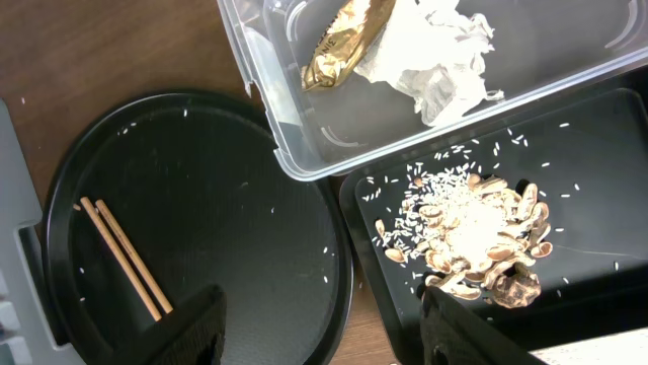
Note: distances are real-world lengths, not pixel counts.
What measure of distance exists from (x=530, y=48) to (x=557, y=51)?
0.071 ft

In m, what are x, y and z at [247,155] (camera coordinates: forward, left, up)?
(0.341, 0.076, 0.027)

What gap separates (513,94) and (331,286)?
245 millimetres

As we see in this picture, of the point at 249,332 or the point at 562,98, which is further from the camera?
the point at 249,332

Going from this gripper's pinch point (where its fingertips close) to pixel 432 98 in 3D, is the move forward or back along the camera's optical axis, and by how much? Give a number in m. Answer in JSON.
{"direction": "forward", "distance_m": 0.168}

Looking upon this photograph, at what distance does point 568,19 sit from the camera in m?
0.275

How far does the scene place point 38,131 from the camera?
400 mm

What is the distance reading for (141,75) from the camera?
367 mm

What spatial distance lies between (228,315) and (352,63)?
0.958 feet

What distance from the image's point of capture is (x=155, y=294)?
37.1 centimetres

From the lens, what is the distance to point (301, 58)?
0.324 metres

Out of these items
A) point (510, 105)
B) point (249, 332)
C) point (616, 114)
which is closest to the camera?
point (510, 105)

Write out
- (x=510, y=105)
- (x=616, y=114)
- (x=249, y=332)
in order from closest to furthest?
(x=510, y=105) → (x=616, y=114) → (x=249, y=332)

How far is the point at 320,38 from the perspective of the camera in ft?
1.046

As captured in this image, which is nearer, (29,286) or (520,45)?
(520,45)

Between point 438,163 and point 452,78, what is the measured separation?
3.14 inches

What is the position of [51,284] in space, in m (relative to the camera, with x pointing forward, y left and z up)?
(0.379, 0.315, -0.120)

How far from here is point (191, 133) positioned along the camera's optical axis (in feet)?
1.155

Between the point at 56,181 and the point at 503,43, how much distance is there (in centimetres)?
48.5

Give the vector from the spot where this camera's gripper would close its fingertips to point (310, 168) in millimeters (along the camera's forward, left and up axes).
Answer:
(142, 8, 44)

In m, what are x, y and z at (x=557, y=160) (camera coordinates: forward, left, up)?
(0.285, -0.206, 0.018)

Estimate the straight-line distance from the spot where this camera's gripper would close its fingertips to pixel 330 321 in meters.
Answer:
0.259

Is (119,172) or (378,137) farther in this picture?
(119,172)

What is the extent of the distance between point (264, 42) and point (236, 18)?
5.4cm

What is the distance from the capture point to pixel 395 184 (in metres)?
0.314

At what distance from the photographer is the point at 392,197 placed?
12.39 inches

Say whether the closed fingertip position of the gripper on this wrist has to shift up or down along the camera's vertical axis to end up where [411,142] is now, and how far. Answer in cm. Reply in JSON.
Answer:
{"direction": "up", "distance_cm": 6.0}
